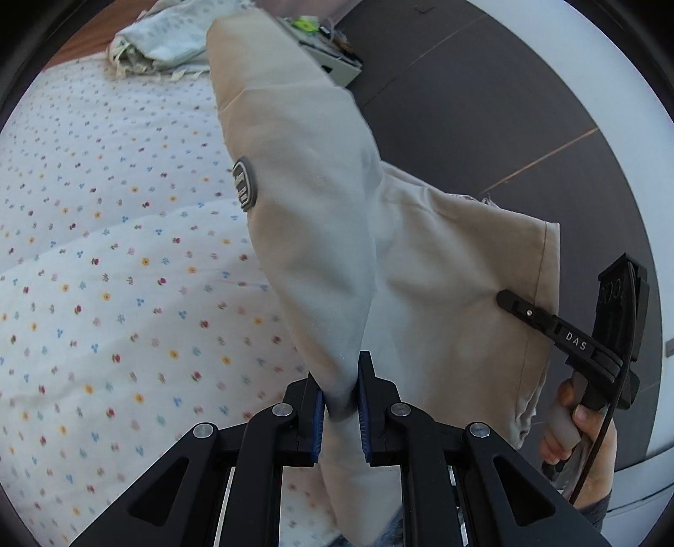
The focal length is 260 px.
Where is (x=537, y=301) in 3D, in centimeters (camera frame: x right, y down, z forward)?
(17.9, 0.7, 18.2)

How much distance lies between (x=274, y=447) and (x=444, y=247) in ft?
0.635

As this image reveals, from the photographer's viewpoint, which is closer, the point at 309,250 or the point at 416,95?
the point at 309,250

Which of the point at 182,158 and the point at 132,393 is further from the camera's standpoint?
the point at 182,158

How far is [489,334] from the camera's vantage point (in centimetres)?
20.4

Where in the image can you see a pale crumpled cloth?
(168,40)

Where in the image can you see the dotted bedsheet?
[110,269]

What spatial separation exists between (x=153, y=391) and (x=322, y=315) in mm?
160

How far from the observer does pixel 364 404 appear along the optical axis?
8.6 cm

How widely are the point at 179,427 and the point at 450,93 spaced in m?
1.296

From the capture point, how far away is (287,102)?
0.089 metres

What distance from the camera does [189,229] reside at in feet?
0.705

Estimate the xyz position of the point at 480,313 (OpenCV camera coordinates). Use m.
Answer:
(0.127, 0.019, 0.206)

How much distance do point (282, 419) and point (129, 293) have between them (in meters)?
0.184

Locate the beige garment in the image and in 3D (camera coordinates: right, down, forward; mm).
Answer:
[319, 235], at (-7, -22, 97)

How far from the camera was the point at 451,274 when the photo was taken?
200 millimetres

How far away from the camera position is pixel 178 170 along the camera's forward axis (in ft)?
0.731

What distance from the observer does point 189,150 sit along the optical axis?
0.238 metres

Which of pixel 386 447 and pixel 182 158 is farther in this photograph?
pixel 182 158

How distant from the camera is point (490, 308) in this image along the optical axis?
0.208m
